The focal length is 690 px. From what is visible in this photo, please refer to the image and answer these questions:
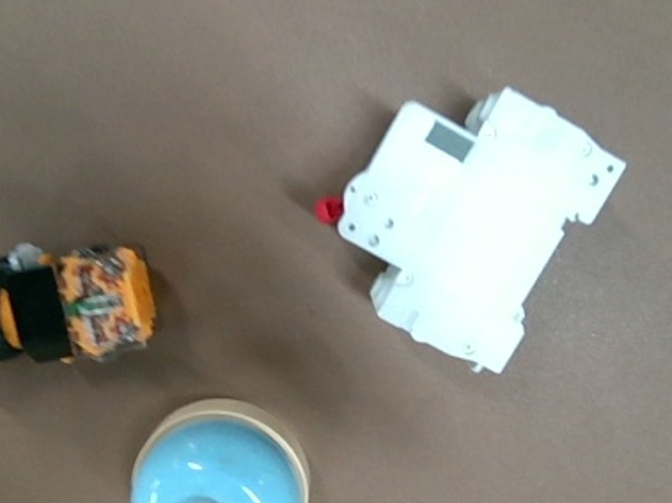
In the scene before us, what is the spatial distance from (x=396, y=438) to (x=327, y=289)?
61mm

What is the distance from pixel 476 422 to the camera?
0.810 ft

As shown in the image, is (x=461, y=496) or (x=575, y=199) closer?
(x=575, y=199)

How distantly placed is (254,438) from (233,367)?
30 mm

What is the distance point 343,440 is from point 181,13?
159mm

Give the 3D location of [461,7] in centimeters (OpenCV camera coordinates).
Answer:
(4.1, -8.0, 23.4)

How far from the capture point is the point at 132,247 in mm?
241

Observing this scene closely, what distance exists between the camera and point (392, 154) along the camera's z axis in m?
0.204

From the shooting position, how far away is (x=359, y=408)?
24.7 centimetres

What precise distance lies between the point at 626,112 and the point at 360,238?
0.104 metres

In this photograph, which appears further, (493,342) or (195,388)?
(195,388)

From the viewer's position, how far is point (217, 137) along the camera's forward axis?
0.781 ft

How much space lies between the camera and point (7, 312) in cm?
21.5

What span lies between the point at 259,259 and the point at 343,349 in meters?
0.044

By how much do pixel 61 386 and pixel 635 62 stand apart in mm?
230

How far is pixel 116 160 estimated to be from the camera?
0.239 metres

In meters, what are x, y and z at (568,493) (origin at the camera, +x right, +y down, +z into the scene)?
(0.086, 0.089, 0.249)

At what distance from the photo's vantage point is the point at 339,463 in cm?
24.9

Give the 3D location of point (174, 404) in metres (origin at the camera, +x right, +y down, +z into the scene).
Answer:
(-0.059, 0.057, 0.247)

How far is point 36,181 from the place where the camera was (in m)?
0.239

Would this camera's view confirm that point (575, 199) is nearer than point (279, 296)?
Yes
